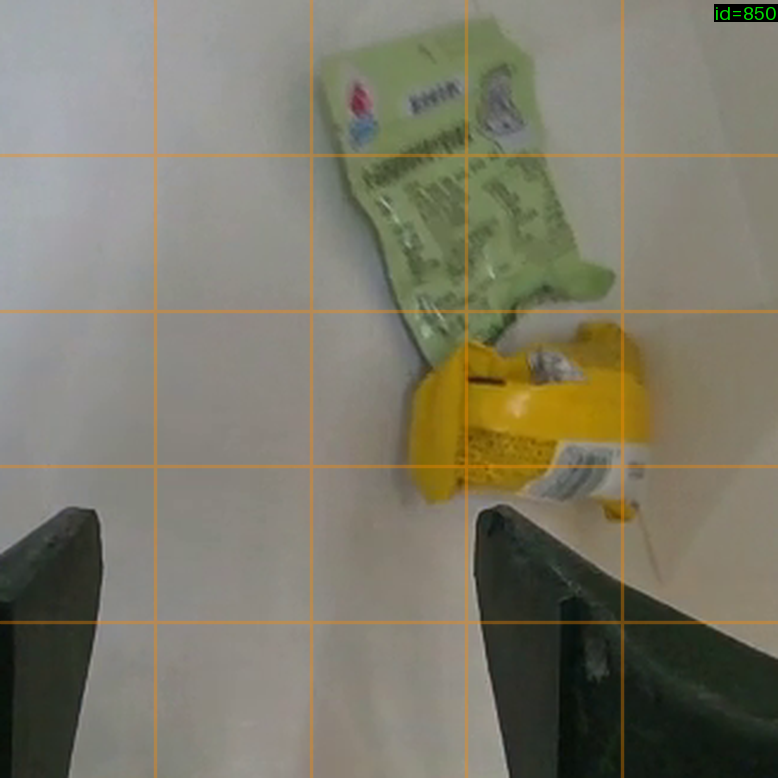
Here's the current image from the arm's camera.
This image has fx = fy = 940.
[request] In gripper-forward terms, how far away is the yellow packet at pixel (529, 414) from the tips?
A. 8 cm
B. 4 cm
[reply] A
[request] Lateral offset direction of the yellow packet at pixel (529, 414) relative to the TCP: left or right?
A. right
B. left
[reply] A
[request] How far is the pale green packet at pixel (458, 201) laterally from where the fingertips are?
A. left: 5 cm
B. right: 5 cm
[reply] B
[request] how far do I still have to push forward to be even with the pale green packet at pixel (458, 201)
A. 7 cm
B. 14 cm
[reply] B
